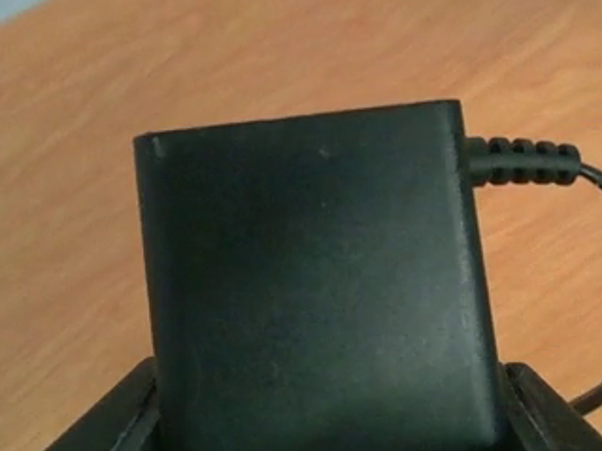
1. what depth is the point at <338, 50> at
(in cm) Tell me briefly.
The range from the camera to the point at <338, 50> is 33.4 centimetres.
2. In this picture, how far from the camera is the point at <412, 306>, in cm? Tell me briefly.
The depth of the point at <412, 306> is 7.9 centimetres.
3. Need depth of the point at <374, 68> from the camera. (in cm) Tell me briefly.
The z-distance from the camera to the point at <374, 68> is 32.8 centimetres.
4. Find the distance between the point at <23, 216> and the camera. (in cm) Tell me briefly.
In camera coordinates, the point at <23, 216> has a depth of 32.0 centimetres.
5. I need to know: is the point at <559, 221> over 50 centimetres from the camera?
nope
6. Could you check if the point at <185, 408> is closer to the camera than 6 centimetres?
nope
